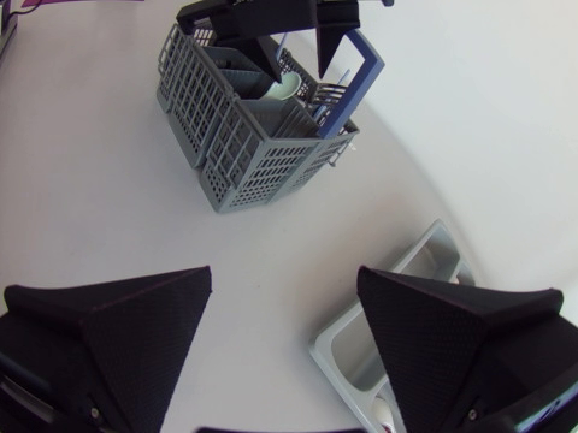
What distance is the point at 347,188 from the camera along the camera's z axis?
442 millimetres

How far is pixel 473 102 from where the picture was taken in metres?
0.54

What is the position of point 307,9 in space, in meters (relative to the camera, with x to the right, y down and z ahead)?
(0.009, -0.099, 0.104)

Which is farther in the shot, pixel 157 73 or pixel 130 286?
pixel 157 73

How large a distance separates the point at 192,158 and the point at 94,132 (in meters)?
0.13

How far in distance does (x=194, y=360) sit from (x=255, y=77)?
28.7cm

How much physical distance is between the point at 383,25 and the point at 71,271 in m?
0.90

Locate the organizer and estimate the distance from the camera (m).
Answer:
(354,351), 0.278 m

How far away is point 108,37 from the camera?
334mm

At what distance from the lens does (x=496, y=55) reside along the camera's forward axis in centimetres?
45.1

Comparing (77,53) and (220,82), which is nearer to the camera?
(220,82)

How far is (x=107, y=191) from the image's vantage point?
8.94 inches

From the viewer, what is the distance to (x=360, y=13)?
0.67 m

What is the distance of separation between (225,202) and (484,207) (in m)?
0.67

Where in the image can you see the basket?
[257, 120]

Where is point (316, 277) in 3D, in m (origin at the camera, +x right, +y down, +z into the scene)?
(0.031, 0.071, 0.311)

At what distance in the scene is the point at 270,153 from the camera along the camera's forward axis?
22.2 cm

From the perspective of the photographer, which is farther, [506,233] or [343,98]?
[506,233]

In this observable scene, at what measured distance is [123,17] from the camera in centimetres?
38.8
